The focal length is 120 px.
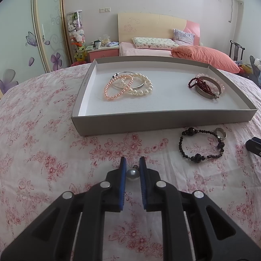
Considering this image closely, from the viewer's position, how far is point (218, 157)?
12.8 centimetres

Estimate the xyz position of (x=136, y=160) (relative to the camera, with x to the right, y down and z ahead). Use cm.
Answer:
(0.7, 3.3, 13.2)

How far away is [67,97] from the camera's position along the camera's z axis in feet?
0.701

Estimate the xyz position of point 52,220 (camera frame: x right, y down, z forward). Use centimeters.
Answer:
(-4.2, 4.8, 4.2)

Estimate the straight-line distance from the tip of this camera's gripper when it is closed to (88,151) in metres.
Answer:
0.054

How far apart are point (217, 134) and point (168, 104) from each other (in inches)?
3.67

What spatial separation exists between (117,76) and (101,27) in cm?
203.8

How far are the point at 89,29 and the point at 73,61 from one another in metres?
0.654

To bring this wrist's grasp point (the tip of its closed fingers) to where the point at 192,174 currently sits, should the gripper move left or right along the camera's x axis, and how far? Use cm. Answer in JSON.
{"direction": "right", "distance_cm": 6.6}

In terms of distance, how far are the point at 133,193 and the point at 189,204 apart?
0.062m

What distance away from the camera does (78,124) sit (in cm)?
13.4

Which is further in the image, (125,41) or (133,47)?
(125,41)

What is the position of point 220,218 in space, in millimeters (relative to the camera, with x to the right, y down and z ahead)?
(49, 48, 40)

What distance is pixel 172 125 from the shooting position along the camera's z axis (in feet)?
0.497

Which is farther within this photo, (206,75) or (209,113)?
(206,75)

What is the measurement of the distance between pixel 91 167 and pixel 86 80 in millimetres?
148

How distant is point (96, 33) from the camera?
1519mm

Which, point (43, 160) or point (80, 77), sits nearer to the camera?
point (43, 160)

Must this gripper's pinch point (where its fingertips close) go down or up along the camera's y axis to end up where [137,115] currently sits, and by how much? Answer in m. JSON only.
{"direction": "up", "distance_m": 0.051}

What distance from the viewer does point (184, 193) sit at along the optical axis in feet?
0.220

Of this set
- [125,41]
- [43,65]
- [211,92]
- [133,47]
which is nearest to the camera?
[211,92]

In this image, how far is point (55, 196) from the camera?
0.101m

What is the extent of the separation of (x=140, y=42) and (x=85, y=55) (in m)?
0.881

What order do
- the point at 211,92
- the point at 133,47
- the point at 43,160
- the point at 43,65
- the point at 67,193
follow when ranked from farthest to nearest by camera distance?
the point at 133,47 > the point at 43,65 > the point at 211,92 > the point at 43,160 > the point at 67,193

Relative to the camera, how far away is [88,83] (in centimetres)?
20.4

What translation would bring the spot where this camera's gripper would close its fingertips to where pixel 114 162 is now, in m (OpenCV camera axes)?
(-0.019, -0.001, 0.001)

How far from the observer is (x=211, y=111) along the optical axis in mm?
137
